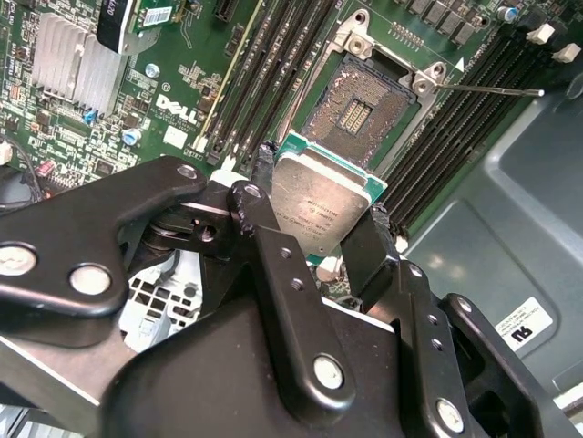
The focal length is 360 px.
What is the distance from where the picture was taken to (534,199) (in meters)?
0.197

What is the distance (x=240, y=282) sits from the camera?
0.305ft

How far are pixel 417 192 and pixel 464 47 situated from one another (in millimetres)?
94

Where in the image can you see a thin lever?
(492, 89)

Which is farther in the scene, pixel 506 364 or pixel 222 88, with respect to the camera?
pixel 222 88

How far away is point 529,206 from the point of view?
0.195 meters

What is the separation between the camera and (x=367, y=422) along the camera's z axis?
65 millimetres

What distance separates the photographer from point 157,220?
0.327 ft

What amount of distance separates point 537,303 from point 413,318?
11.2 centimetres

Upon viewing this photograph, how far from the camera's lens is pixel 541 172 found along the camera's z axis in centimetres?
20.1

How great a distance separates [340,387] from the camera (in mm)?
61

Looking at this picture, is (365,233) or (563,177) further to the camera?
(563,177)

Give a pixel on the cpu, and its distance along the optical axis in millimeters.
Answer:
(311, 222), 152 millimeters

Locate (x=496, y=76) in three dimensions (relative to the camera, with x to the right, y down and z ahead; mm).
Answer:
(123, -84, 212)

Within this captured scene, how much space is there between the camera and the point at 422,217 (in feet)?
0.870

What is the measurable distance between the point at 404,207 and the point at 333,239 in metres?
0.120

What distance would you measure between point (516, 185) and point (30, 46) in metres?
0.296

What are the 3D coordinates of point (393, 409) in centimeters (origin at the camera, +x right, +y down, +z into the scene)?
(2.1, 3.8, 7.1)

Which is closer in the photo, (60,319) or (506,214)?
(60,319)
